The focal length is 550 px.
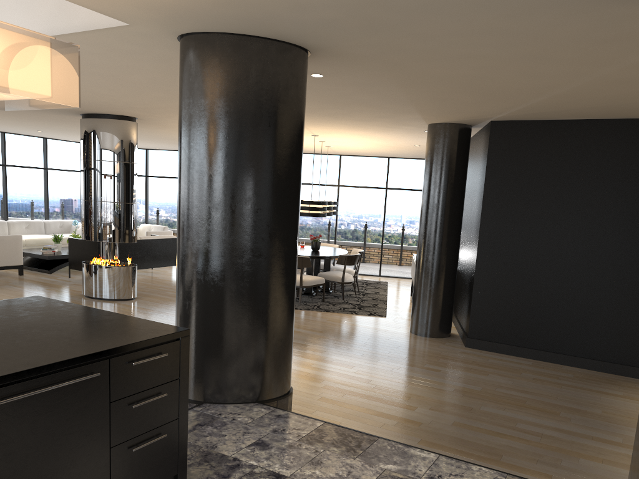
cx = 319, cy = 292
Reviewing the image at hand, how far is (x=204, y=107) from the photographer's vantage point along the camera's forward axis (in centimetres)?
364

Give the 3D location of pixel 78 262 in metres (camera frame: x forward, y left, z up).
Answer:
(9.99, 4.38, 0.53)

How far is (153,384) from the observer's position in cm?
248

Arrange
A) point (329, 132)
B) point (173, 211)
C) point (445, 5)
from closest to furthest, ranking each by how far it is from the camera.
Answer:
point (445, 5)
point (329, 132)
point (173, 211)

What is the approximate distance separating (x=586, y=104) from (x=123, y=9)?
4143mm

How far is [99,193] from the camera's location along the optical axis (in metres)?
8.11

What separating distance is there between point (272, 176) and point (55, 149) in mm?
11290

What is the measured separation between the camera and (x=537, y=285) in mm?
6381

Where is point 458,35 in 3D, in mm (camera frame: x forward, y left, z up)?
(3309, -834, 1545)

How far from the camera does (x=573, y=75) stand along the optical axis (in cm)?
411

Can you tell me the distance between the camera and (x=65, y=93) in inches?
89.9

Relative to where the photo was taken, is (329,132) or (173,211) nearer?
(329,132)

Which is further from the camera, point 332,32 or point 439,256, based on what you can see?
point 439,256

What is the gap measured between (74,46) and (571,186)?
5375 millimetres

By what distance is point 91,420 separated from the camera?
7.25 feet

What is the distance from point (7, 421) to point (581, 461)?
11.9 feet

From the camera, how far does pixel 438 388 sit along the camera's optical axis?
5270 mm

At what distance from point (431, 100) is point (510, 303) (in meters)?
2.61

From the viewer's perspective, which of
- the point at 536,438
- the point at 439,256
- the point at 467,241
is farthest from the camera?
the point at 467,241

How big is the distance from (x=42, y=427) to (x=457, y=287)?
703 centimetres

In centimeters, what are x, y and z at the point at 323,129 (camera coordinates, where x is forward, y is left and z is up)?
(820, -6, 242)

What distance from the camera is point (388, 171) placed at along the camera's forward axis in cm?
1246

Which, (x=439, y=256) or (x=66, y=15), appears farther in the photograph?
(x=439, y=256)
